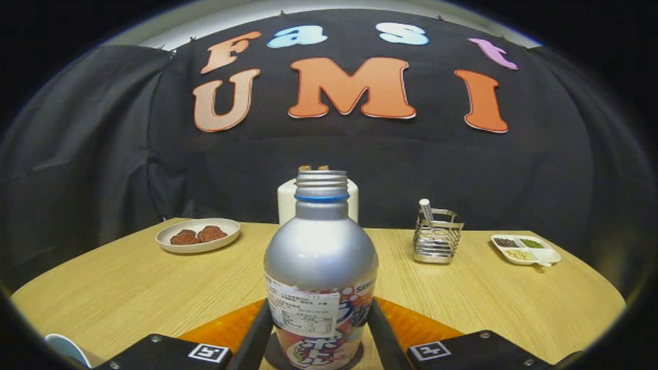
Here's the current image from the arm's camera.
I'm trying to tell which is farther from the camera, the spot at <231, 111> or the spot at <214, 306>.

The spot at <231, 111>.

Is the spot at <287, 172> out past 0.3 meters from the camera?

Yes.

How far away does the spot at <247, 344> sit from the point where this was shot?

0.074 meters.

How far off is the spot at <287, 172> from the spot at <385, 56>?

0.536 meters.

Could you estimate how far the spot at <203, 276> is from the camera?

0.296 meters.

